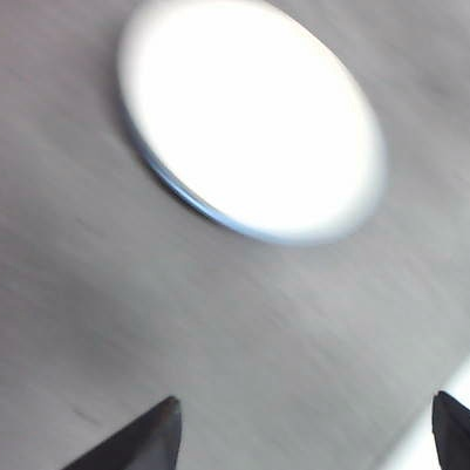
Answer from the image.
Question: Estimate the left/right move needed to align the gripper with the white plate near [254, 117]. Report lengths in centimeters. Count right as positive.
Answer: -4.5

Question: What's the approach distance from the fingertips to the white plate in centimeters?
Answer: 34.8

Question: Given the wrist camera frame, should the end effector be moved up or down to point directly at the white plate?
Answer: up

